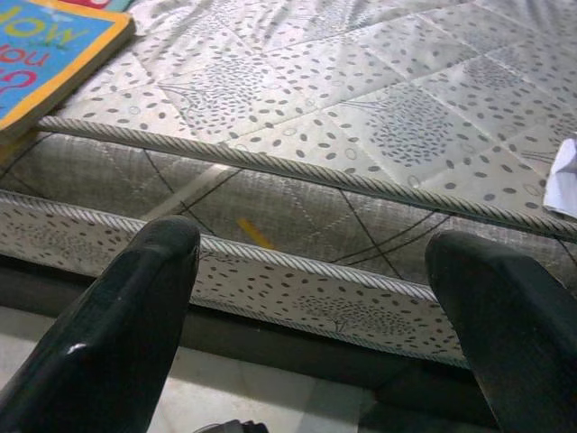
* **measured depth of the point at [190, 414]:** 21.0 inches
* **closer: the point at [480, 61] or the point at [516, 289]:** the point at [516, 289]
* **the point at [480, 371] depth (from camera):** 3.1 inches
